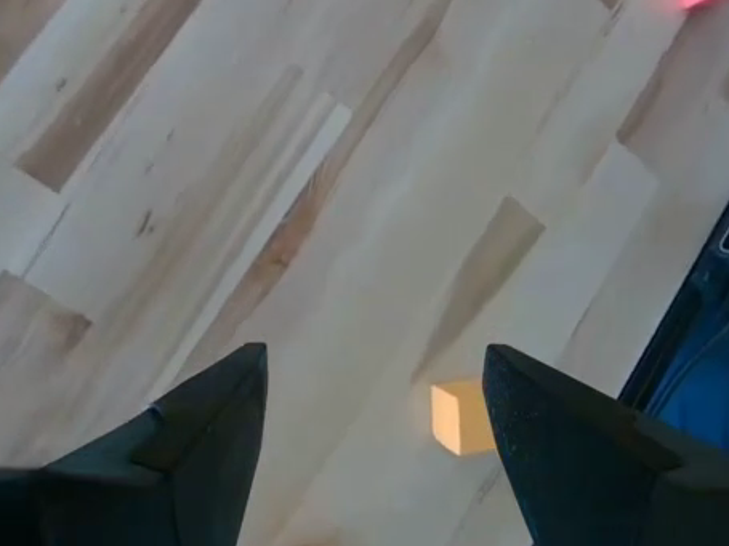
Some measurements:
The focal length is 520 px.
Euclidean distance the point at (x=194, y=245) to the orange-yellow block seen at (x=463, y=418): 152 millimeters.
spatial distance the point at (x=584, y=18) to the point at (x=197, y=517): 324 millimeters.
depth difference (the point at (x=665, y=388) farther than the point at (x=112, y=66)): 104 millimeters.
d(the point at (x=428, y=295), the point at (x=665, y=388)): 171 millimeters.
the orange-yellow block seen at (x=463, y=418) distance from viewpoint: 252 millimeters.
the point at (x=428, y=295) or the point at (x=197, y=517) farther away: The point at (x=428, y=295).
